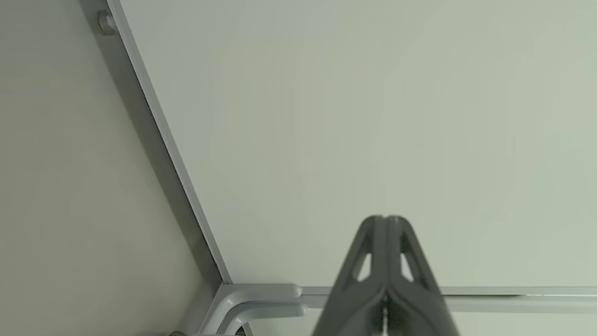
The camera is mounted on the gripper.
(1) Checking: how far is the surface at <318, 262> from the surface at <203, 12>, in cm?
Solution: roughly 51.3 centimeters
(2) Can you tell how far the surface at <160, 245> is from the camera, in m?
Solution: roughly 0.852 meters
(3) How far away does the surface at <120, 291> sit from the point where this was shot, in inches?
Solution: roughly 29.2 inches
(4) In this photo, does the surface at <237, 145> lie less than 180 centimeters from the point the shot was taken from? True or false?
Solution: true
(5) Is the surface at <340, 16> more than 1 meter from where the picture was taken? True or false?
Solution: false
